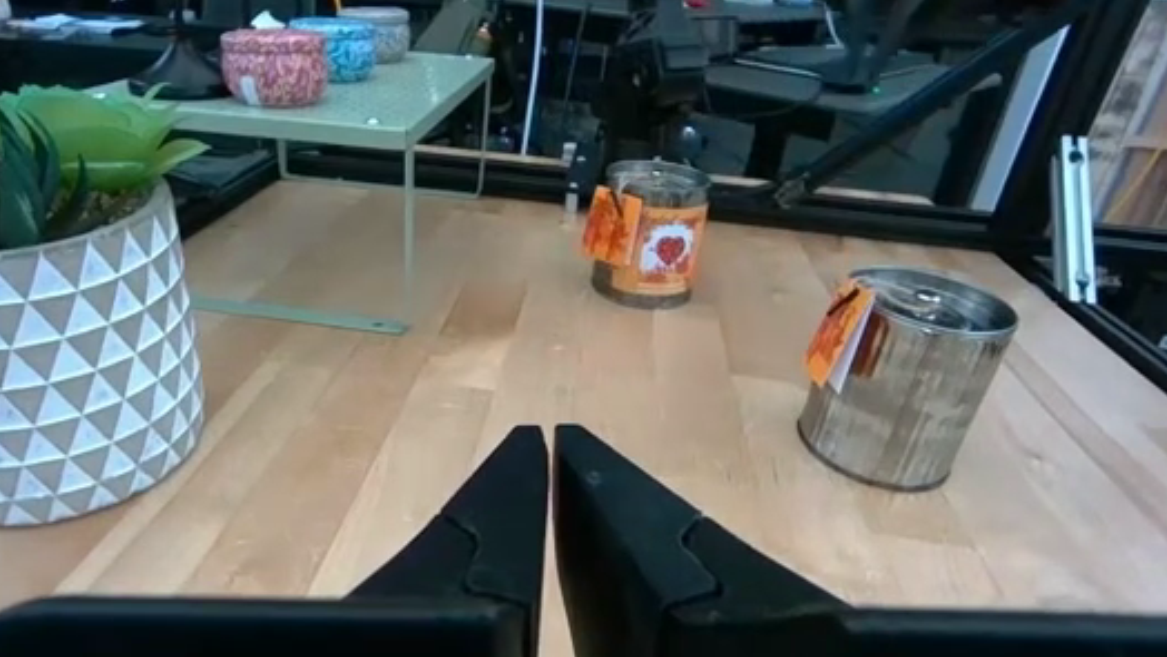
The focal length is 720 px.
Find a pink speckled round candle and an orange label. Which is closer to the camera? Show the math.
Pink speckled round candle: at (275, 59), depth ≈ 41.4 cm
Orange label: at (611, 226), depth ≈ 50.7 cm
Comparison: 41.4 < 50.7
Closer to the camera: pink speckled round candle
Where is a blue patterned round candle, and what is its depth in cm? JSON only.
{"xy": [348, 34], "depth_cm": 51.1}
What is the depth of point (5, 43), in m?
1.963
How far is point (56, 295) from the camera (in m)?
0.262
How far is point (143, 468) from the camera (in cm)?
31.8
